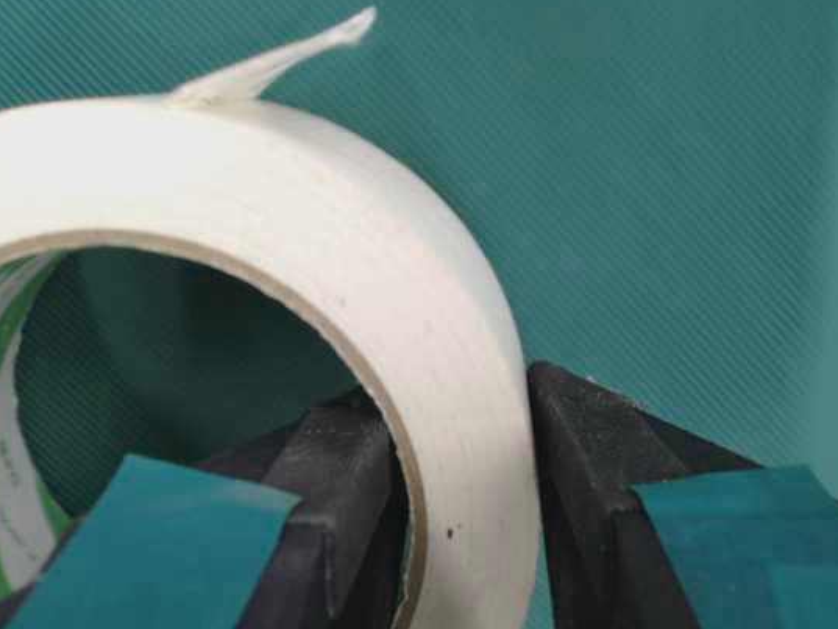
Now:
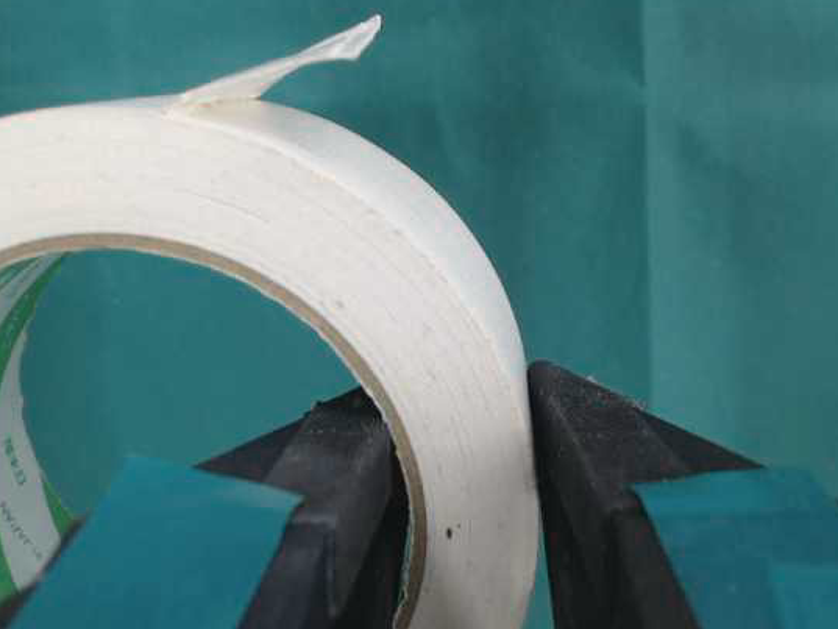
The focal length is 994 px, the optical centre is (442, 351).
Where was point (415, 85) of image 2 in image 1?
out of view
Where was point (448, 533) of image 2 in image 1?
moved
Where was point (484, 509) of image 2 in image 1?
moved
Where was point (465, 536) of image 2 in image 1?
moved
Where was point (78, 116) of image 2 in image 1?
moved
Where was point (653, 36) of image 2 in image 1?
out of view
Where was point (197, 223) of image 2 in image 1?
moved
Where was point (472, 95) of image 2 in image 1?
out of view
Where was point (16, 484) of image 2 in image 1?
moved
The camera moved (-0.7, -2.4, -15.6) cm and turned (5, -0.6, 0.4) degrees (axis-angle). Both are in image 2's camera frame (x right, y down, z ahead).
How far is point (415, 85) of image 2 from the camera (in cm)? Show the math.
Match in image 1: out of view, so can't triangulate
Depth by eye ≈ 33.4 cm
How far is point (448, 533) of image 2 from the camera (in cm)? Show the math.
Match in image 1: it moved, so can't triangulate
Depth by eye ≈ 13.0 cm
